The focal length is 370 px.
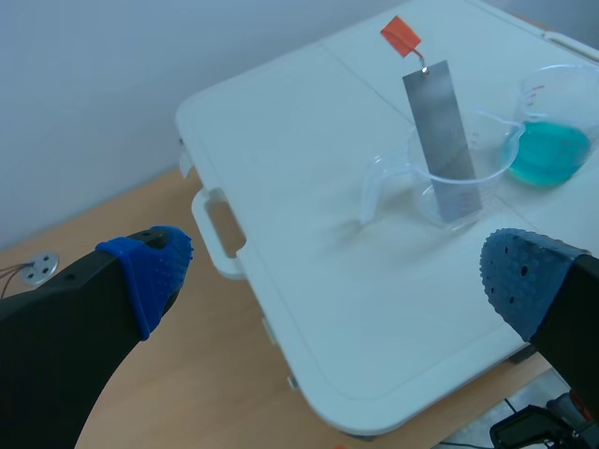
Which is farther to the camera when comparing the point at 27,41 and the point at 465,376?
the point at 27,41

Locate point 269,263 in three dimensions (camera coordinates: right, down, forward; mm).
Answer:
(-36, 34, 391)

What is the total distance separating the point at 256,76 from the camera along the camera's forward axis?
60.1 centimetres

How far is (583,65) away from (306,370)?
54.6 centimetres

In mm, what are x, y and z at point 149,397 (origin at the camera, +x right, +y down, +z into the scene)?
(-234, 252, 556)

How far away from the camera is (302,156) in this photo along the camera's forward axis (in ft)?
1.57

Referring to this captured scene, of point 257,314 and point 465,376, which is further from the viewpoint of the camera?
point 257,314

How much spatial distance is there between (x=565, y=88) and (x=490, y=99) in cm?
10.9

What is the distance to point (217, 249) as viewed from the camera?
423 millimetres

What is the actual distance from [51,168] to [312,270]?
63.0cm

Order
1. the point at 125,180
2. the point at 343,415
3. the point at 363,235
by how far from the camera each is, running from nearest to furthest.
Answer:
the point at 343,415, the point at 363,235, the point at 125,180

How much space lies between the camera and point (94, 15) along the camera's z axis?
22.96 inches

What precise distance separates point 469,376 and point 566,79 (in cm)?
32.3

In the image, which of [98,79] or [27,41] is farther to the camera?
[98,79]

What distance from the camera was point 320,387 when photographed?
0.31m

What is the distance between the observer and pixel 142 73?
0.68 m

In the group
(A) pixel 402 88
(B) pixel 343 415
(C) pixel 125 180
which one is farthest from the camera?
(C) pixel 125 180

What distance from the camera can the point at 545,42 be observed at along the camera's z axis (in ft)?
1.77

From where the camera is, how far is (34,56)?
0.58 meters

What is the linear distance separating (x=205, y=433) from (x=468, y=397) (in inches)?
14.32

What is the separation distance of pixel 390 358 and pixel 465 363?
2.42 inches

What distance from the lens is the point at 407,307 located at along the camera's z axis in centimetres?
34.1

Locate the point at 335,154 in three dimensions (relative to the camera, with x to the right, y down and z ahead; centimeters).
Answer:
(4.2, -9.9, 47.2)
